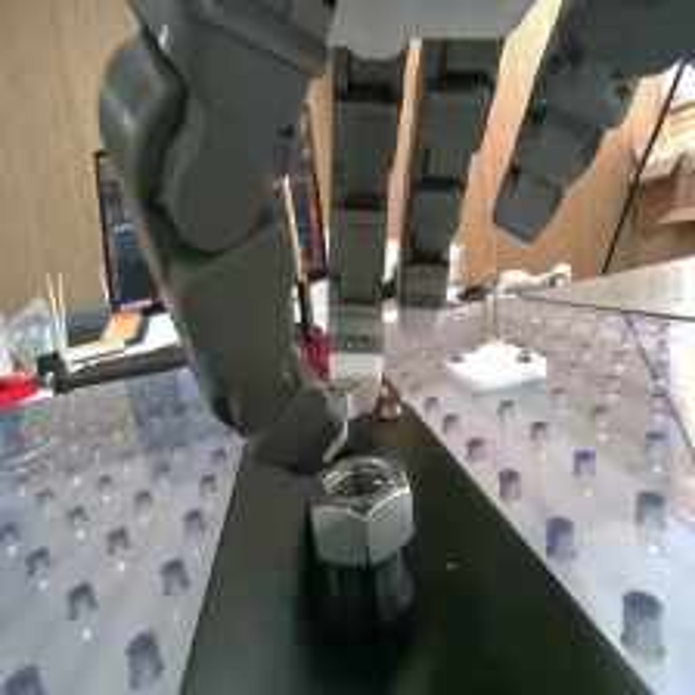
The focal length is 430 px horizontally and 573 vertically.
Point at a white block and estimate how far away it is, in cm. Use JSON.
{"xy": [497, 364], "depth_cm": 20.7}
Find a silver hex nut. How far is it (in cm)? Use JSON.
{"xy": [361, 513], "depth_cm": 7.4}
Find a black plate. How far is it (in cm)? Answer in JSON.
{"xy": [463, 606], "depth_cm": 7.7}
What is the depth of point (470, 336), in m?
0.310
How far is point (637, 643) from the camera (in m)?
0.074
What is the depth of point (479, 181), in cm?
266.6
